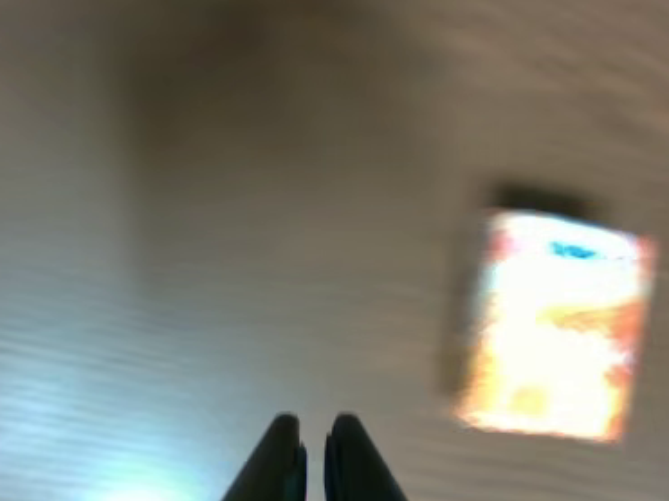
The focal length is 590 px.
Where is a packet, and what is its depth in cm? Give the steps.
Location: (567, 271)
Opposite edges: (539, 433), (575, 220)
Size in pixels = √((575 - 539)² + (433 - 220)²) = 216 px
Real size ≈ 7.7 cm
Depth = focal length · real size / size in pixels = 590 · 7.7 / 216 = 21.0 cm
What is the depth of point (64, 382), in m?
0.186
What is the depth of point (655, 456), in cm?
24.9
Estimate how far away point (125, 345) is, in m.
0.190
